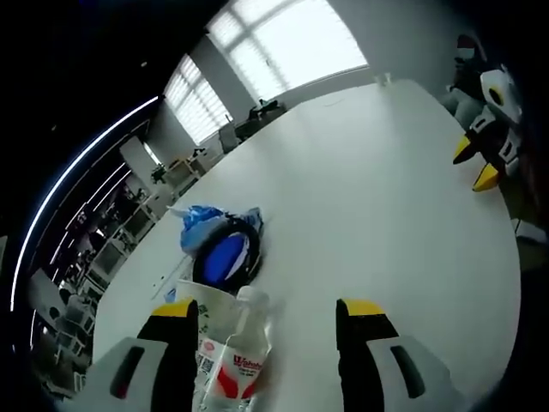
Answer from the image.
- The crumpled blue plastic bag located at 202,225 to point 308,367, how far? (Unit: millimeters) Return JSON.
- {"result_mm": 290}
- How much distance separates the camera from the crumpled blue plastic bag located at 202,225? (Unit: millimeters) Return JSON.
- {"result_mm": 328}
- Give me the range from the camera to point 308,367. (Unit: millimeters) Return JSON.
- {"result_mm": 123}
- At what distance from the camera does point 210,246 appear? (Unit: millimeters) Return JSON.
- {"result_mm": 325}
